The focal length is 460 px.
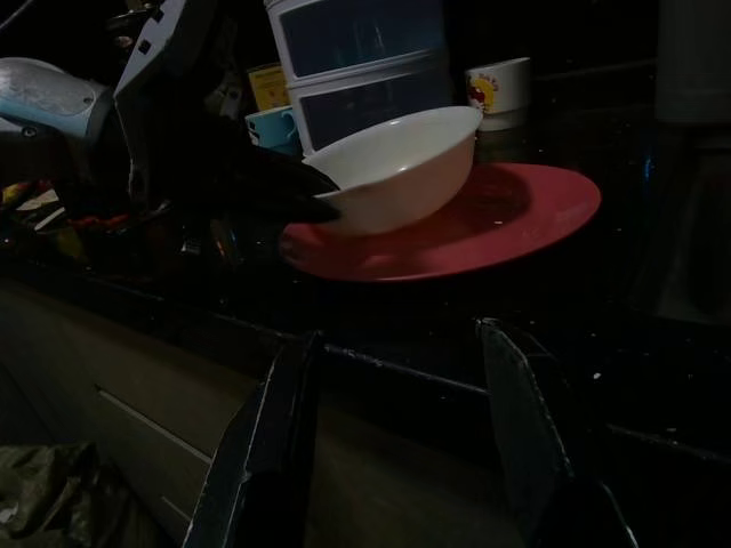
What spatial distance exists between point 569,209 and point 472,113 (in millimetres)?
94

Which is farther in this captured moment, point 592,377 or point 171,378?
point 171,378

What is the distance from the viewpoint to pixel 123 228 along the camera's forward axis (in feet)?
1.854

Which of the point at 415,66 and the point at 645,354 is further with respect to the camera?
the point at 415,66

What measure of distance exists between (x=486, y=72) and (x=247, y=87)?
17.36 inches

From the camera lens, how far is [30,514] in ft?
2.592

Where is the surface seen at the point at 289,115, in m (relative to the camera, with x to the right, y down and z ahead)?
(-0.121, -0.238, 0.749)

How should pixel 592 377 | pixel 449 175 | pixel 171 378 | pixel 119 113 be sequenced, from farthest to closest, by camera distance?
pixel 171 378 > pixel 449 175 > pixel 119 113 > pixel 592 377

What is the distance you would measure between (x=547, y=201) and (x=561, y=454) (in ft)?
0.818

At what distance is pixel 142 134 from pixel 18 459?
93.4cm

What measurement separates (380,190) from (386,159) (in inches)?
5.07

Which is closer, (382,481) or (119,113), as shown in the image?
(119,113)

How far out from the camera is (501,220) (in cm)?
29.3

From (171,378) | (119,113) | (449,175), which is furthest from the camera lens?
(171,378)

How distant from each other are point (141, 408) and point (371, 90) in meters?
0.507

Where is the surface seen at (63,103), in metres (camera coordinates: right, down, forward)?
(-0.151, -0.080, 0.233)

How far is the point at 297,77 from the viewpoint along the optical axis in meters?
0.614

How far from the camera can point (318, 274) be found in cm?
26.3

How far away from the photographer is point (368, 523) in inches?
13.16

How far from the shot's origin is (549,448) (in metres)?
0.069

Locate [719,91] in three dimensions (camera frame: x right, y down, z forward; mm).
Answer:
(328, -157, 427)

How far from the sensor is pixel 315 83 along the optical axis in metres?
0.606

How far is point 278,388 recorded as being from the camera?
8.2cm
